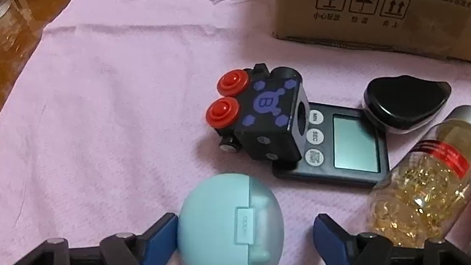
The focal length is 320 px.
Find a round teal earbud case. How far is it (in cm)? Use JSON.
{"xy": [230, 233], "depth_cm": 13.1}
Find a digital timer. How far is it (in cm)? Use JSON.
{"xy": [349, 144], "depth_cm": 17.8}
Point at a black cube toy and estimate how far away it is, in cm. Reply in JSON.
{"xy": [260, 114], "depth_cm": 15.3}
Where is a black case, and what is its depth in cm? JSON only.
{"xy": [404, 102], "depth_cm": 17.8}
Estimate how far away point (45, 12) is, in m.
0.265
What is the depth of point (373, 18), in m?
0.202
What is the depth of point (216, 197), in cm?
13.9
